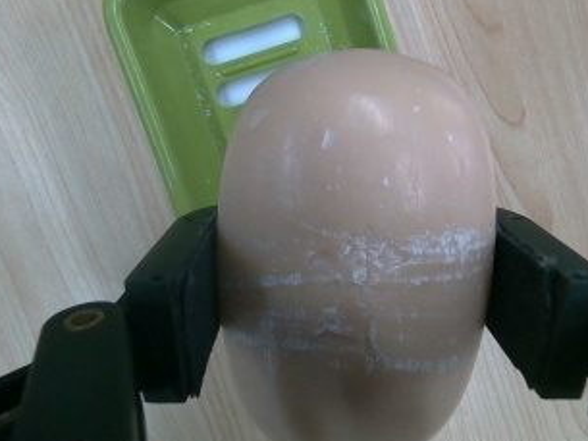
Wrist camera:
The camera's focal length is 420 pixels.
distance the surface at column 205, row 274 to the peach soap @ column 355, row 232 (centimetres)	3.0
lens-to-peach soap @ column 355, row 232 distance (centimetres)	7.4
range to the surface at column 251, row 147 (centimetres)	8.0
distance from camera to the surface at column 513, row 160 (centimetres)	18.3
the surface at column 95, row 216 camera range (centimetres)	18.4
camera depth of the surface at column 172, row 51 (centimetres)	17.1
